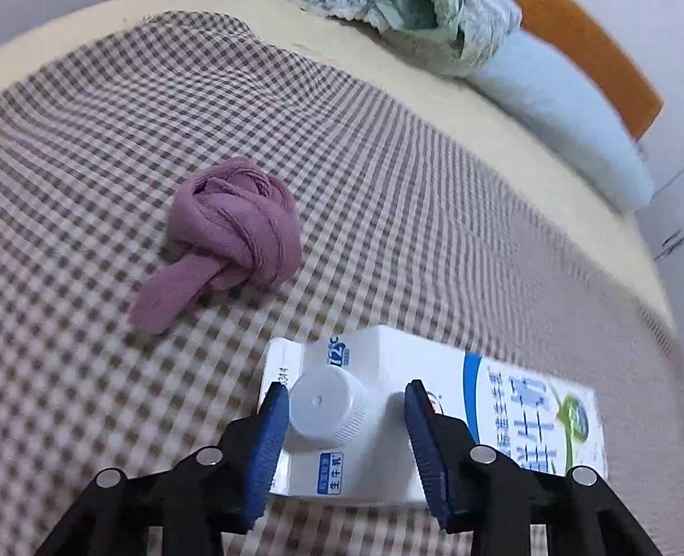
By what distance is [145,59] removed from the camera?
0.268m

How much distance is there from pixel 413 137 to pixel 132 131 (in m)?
0.333

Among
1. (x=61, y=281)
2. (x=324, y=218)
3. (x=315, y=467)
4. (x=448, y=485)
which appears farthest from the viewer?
(x=324, y=218)

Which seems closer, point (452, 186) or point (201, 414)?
point (201, 414)

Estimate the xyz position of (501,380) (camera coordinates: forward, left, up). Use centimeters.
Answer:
(15.4, -7.9, -4.9)

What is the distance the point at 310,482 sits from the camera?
0.107m

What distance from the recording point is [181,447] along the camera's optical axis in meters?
0.137

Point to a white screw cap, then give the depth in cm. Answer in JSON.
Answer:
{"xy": [329, 402], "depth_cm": 11.4}

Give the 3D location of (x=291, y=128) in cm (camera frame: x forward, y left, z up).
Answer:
(31.2, 4.9, 14.4)

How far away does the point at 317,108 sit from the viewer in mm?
356

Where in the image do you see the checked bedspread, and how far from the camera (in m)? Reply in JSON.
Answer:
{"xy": [66, 152], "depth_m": 0.189}

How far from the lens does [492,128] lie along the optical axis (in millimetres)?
678

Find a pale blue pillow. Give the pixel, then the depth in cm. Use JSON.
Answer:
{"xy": [559, 114], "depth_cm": 82.1}

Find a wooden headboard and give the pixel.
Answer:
(576,17)

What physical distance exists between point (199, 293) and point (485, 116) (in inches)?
30.85

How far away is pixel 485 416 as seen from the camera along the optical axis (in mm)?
137

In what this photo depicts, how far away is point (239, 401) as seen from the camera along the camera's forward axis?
0.162 metres

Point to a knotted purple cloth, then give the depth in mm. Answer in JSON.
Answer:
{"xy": [231, 235], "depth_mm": 165}

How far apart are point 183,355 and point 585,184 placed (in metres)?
1.185

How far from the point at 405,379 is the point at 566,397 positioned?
0.131 metres

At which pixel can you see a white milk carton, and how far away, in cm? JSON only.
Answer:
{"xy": [491, 396], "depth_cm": 14.5}

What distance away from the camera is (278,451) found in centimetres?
9.3

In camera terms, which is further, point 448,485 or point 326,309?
point 326,309
